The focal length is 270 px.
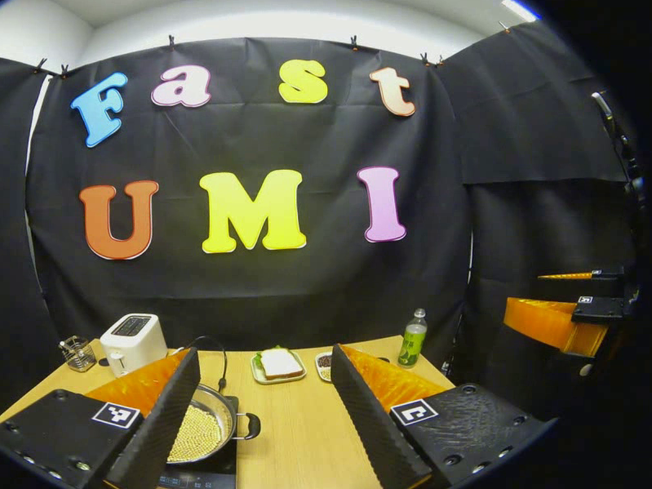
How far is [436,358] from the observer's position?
41.30 inches

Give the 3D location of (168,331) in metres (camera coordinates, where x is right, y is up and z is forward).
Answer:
(-0.551, -0.367, 0.769)

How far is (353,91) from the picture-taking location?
91.0cm

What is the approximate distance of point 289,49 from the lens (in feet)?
2.648

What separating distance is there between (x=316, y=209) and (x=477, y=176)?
68.7 cm

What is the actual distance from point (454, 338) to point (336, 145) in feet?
3.560

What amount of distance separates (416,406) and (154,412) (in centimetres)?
9.7

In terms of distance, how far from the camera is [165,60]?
0.638 metres

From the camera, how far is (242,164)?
81.9 centimetres

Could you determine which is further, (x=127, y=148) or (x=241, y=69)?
(x=241, y=69)

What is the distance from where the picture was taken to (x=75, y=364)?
16.19 inches

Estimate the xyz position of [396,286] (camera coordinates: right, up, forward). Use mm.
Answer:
(281, -183, 993)

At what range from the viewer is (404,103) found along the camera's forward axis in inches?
38.23

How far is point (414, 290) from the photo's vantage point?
3.289 feet

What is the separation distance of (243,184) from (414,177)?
650 mm

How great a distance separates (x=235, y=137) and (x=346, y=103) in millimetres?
476

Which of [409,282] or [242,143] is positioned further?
[409,282]

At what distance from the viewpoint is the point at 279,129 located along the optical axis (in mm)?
843

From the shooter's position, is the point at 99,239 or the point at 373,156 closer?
the point at 99,239

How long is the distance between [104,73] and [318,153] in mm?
1017

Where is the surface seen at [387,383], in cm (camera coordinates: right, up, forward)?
(3.2, -7.2, 10.4)
